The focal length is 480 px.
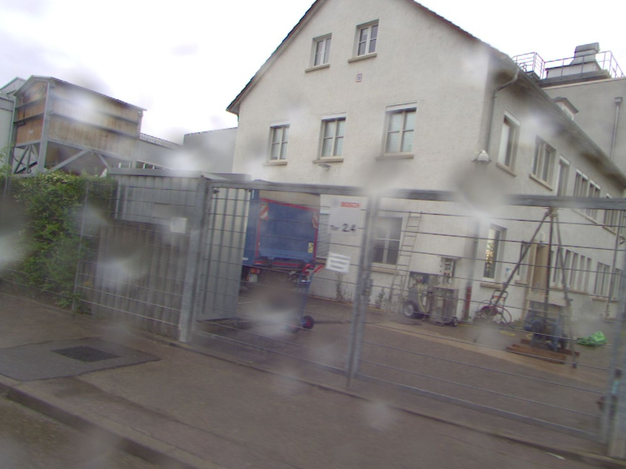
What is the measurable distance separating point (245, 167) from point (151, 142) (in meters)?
44.9

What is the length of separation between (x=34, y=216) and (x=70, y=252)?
1.31 m

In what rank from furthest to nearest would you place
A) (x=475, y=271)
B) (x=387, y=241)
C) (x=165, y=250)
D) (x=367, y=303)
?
(x=387, y=241) → (x=475, y=271) → (x=165, y=250) → (x=367, y=303)

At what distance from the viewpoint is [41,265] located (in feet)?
28.6

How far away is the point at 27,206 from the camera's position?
29.8ft

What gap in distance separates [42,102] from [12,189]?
4613 mm

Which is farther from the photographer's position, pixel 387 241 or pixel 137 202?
pixel 387 241

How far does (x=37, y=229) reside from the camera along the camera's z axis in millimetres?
8683

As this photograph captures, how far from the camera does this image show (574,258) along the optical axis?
19.2 meters

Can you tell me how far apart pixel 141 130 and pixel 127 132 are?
0.39m

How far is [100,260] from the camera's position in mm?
7887

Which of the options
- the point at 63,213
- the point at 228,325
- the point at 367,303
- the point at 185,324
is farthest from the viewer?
the point at 63,213

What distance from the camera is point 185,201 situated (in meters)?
7.19

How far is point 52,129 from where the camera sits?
12.9m

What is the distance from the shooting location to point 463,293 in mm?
12636

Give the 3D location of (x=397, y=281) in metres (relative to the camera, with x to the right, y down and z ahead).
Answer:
(2.49, 1.34, 13.97)

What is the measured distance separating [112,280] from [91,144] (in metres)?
7.18

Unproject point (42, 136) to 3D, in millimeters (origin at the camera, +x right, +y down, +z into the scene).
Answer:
(-6782, -2344, 12890)

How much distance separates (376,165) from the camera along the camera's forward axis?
594 inches

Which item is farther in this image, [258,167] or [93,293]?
[258,167]

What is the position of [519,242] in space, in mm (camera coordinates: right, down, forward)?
(6609, 240, 15011)

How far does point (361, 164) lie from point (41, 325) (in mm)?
10594

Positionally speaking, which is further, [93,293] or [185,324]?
[93,293]
